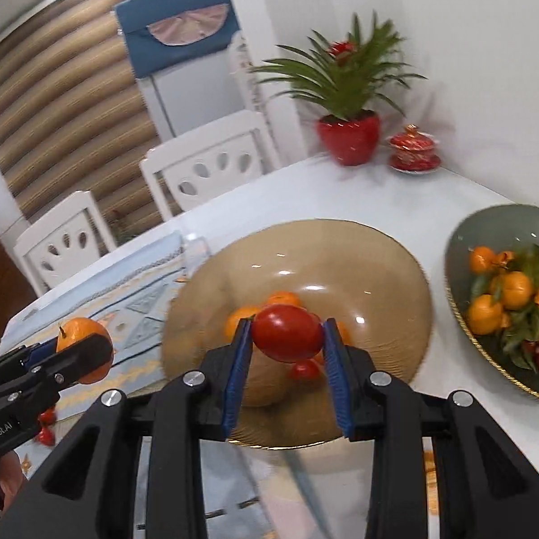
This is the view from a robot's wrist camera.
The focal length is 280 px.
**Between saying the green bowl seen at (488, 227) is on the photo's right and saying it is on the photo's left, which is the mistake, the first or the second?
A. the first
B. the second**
B.

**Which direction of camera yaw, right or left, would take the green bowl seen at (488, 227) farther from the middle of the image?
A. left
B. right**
A.

